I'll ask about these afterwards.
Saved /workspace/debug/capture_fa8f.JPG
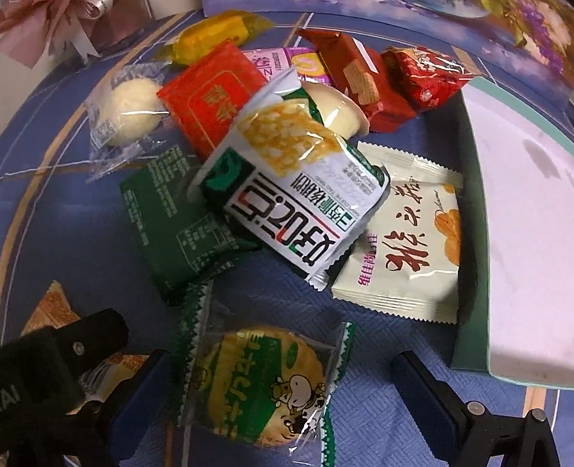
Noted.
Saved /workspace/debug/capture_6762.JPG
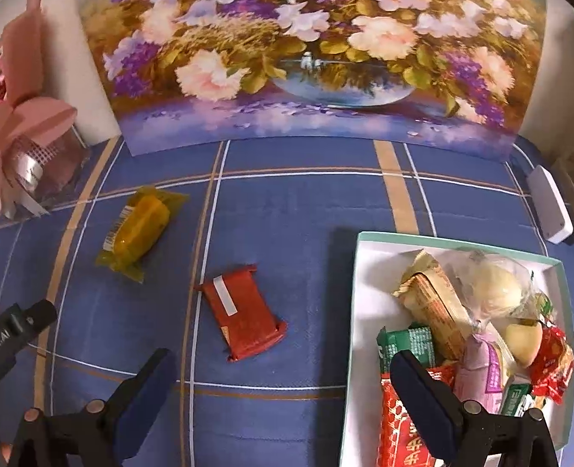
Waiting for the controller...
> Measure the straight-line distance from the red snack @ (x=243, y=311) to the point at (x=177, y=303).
3.0 inches
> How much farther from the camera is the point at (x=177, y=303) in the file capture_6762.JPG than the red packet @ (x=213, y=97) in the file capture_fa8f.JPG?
4.1 inches
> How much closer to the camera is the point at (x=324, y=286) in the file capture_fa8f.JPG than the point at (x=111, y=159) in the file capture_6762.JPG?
9.7 inches
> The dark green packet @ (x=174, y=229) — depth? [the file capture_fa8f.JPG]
3.9 inches
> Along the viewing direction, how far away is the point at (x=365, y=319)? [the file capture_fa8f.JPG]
4.1 inches
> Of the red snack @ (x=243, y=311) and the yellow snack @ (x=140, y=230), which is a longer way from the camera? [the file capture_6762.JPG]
the yellow snack
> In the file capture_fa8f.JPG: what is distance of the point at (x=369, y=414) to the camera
3.4 inches
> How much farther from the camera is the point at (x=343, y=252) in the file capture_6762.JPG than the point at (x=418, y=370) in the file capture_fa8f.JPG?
6.6 inches
